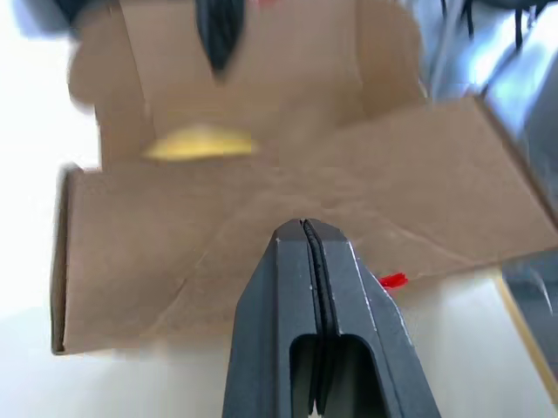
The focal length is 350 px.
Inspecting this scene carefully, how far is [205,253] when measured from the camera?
0.364ft

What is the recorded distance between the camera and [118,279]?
0.109m

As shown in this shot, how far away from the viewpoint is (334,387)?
0.062 metres

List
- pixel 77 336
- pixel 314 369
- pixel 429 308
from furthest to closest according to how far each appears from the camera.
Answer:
pixel 429 308
pixel 77 336
pixel 314 369

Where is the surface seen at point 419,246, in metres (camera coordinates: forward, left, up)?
(0.110, -0.045, -0.012)

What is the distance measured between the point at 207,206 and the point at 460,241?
0.084 meters

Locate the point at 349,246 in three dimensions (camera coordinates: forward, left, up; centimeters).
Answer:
(7.2, -1.5, -0.8)

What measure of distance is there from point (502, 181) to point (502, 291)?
81 mm

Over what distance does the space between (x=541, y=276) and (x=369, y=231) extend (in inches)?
4.98

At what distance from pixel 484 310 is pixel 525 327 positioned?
0.018 metres

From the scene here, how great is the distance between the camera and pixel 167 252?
11.2 cm

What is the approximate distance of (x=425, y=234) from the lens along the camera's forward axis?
11.2 cm

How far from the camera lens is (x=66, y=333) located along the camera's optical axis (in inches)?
4.02

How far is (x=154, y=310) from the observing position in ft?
0.344

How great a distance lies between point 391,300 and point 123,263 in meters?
0.086

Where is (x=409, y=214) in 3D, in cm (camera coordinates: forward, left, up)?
(11.7, -4.4, -0.2)

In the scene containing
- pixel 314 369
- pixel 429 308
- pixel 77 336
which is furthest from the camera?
pixel 429 308

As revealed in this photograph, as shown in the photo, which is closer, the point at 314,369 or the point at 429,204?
the point at 314,369

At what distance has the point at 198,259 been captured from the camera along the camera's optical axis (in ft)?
0.362

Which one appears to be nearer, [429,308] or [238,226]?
[238,226]

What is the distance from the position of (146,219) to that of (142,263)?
16 millimetres

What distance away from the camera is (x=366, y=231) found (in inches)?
4.52

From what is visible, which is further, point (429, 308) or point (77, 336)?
point (429, 308)
